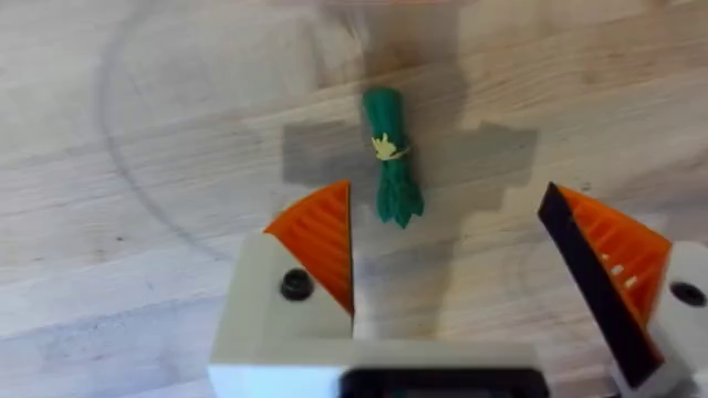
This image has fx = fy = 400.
[request] Which of the surface at [377, 56] and the surface at [164, 367] is at the front, depth-wise? Tell me briefly.
[reply] The surface at [377, 56], I think.
[request] does the surface at [254, 218] sit further than 50 cm away from the lens
Reply YES or NO.
[reply] NO
[request] Find the real distance, not the image one, between the surface at [215, 232] and the surface at [164, 367]. No need to be exact. Tell me briefly.
[reply] Straight line: 13 cm.
[request] what depth is the surface at [649, 100] at
No need to be exact. Tell me briefly.
[reply] Depth: 29 cm.
